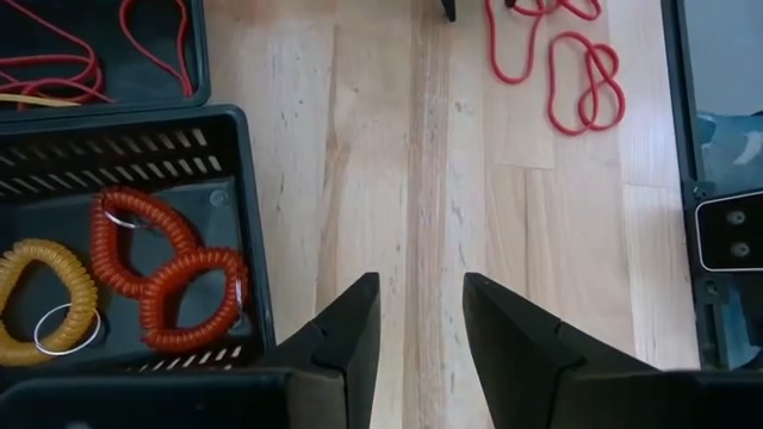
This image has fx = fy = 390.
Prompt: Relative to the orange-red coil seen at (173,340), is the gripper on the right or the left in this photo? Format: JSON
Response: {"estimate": "right"}

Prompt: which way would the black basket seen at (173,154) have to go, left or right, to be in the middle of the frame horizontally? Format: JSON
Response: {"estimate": "right"}

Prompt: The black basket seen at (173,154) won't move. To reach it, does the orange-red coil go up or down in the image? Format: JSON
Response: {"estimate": "up"}

